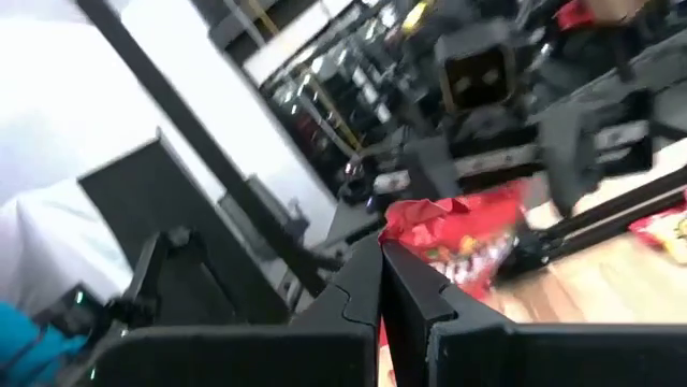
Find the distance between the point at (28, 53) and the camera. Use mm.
Maybe 2019 mm.

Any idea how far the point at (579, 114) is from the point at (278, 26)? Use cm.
Approximately 360.4 cm.

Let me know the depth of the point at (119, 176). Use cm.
Somewhere near 210.2 cm.

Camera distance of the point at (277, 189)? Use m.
Looks like 3.548 m.

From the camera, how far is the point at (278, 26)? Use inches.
Close to 131.8 in.

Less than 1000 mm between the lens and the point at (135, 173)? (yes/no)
No

